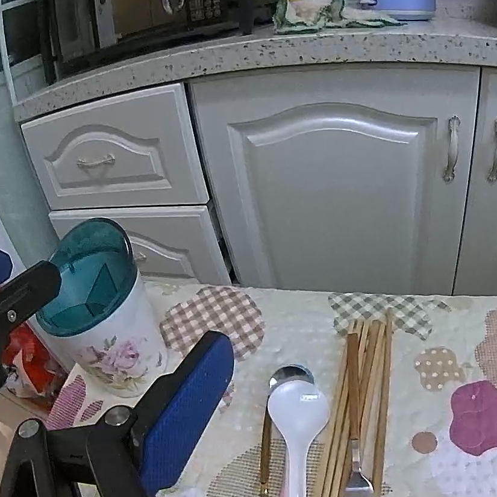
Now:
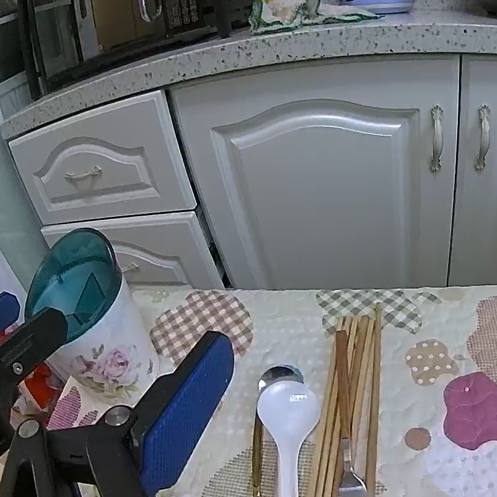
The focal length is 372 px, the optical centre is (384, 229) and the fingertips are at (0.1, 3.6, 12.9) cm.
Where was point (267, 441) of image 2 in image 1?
[276, 439]
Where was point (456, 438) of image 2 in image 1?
[462, 443]
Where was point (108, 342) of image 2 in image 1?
[120, 334]
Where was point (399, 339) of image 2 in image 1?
[408, 344]
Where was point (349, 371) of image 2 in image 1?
[360, 373]
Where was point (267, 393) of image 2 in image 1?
[278, 391]
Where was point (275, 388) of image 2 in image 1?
[286, 387]
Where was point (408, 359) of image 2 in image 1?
[417, 365]
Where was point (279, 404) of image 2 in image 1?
[290, 403]
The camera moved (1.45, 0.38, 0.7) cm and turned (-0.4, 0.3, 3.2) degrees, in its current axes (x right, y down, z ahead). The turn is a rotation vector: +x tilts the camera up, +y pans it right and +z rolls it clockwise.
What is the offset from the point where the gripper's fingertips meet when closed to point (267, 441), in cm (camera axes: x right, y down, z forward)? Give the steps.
Same point in image 1: (276, 439)
Lens distortion: too large to triangulate
Estimated depth ≈ 26.5 cm
Right of the camera ≈ -9.8 cm
Down from the camera ≈ 17.8 cm
Offset = (right, down, depth) − fingertips = (-9.8, 17.8, 26.5) − (0.1, 3.6, 12.9) = (-9.9, 14.2, 13.6) cm
Between the fingers? no
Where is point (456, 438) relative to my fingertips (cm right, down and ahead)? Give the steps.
Same point in image 1: (462, 443)
Lens distortion: too large to triangulate
Estimated depth ≈ 26.4 cm
Right of the camera ≈ 5.8 cm
Down from the camera ≈ 16.9 cm
Offset = (right, down, depth) − fingertips = (5.8, 16.9, 26.4) − (0.1, 3.6, 12.9) = (5.7, 13.3, 13.5) cm
Between the fingers? no
